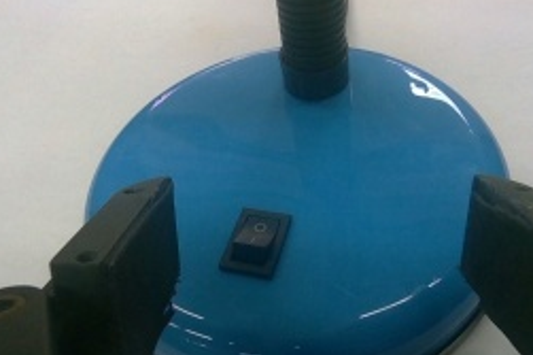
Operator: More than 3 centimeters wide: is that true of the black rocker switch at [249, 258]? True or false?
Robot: False.
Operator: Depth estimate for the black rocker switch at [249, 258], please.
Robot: Estimated at 12.5 centimeters.
